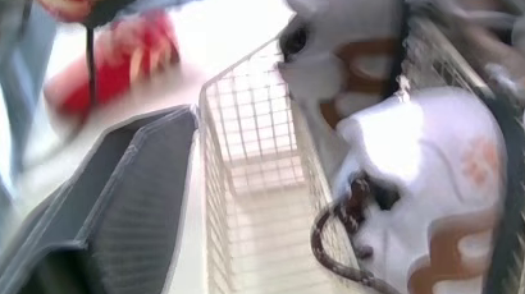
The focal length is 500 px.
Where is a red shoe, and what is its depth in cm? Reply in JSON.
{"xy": [137, 49], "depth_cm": 58.8}
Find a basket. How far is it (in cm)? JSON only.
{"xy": [265, 180], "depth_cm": 43.7}
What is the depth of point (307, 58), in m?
0.256
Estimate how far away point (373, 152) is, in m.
0.182
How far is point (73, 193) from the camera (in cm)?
6.7
